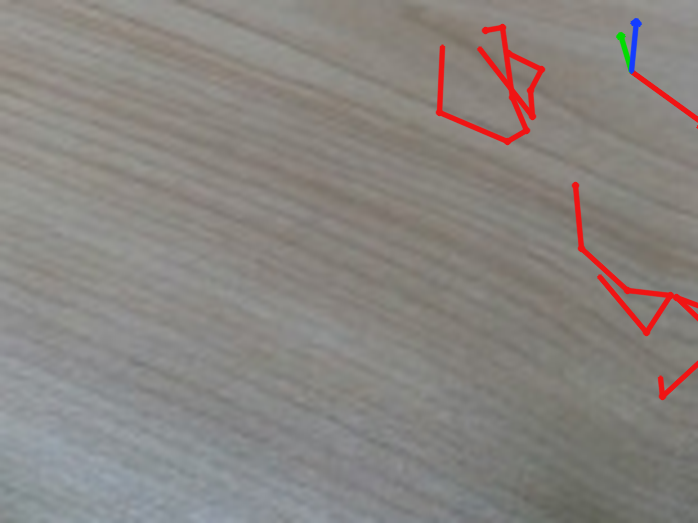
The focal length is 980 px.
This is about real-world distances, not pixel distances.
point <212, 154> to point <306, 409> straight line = 41 millimetres
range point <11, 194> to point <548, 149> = 80 millimetres
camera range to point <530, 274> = 139 millimetres
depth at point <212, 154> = 142 millimetres
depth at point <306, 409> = 125 millimetres
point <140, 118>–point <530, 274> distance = 61 millimetres
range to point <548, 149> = 150 millimetres
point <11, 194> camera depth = 135 millimetres
